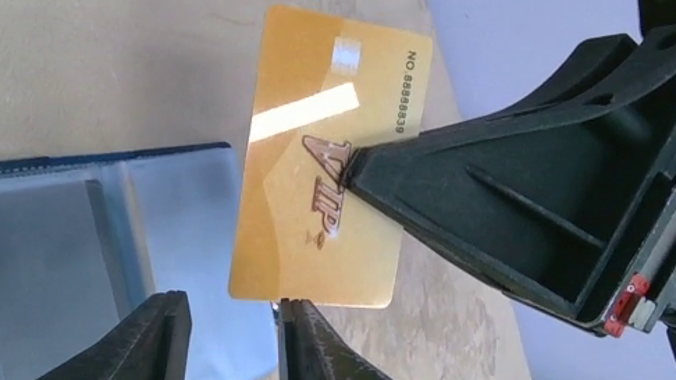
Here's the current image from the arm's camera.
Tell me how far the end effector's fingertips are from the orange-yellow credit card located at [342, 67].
approximately 76mm
